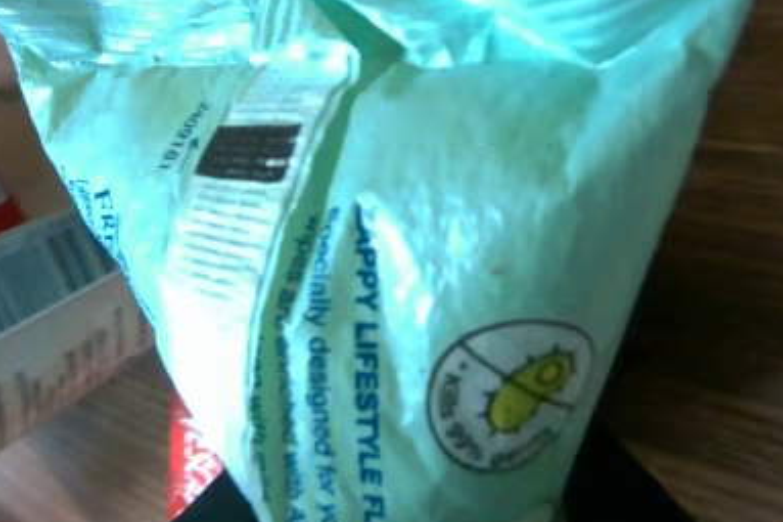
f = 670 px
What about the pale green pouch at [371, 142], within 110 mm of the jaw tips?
Yes.
